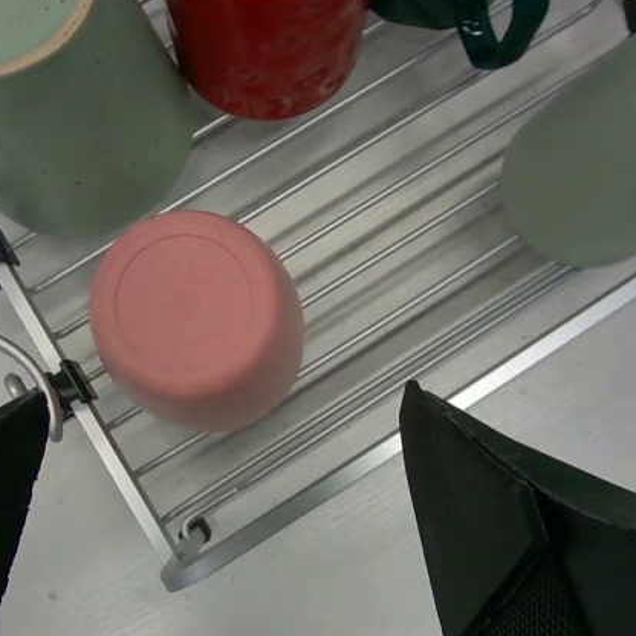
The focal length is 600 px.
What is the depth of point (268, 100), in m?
0.258
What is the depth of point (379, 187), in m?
0.318
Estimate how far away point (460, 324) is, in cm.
31.2
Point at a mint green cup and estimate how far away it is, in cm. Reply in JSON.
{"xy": [40, 66], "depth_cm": 16.9}
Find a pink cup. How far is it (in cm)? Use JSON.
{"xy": [196, 317], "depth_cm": 15.9}
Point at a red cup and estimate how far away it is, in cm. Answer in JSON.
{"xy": [268, 35], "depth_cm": 21.6}
